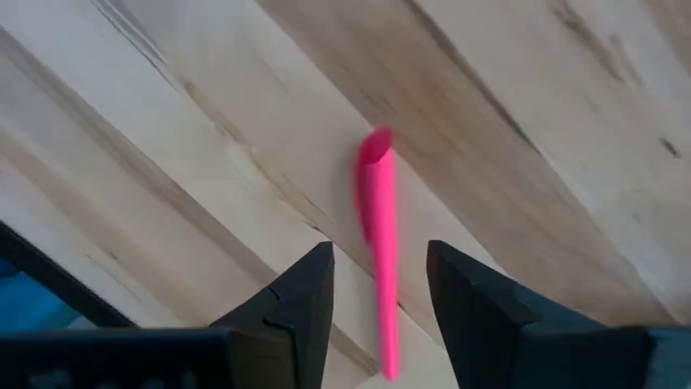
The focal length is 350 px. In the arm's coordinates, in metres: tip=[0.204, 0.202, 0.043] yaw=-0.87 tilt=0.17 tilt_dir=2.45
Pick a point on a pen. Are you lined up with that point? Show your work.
Pen: pixel (377, 249)
Going straight down, the gripper lands at: (395, 195)
Offset right in the image ~ -0.007 m
Offset up in the image ~ -0.028 m
Image right, in the arm's axes = (cos(yaw), sin(yaw)) = (cos(-0.87), sin(-0.87)) = (0.645, -0.764)
Image up, in the arm's axes = (-sin(yaw), cos(yaw)) = (0.764, 0.645)
Move = offset right * image right + offset up * image up = -0.007 * (0.645, -0.764) + (-0.028) * (0.764, 0.645) = (-0.026, -0.013) m
Goal = tip + move = (0.204, 0.202) + (-0.026, -0.013) = (0.178, 0.189) m
Distance to move = sqrt((-0.026)**2 + (-0.013)**2) = 0.029 m
Lined up (within 0.02 m)? 0.029 >= 0.02, so no
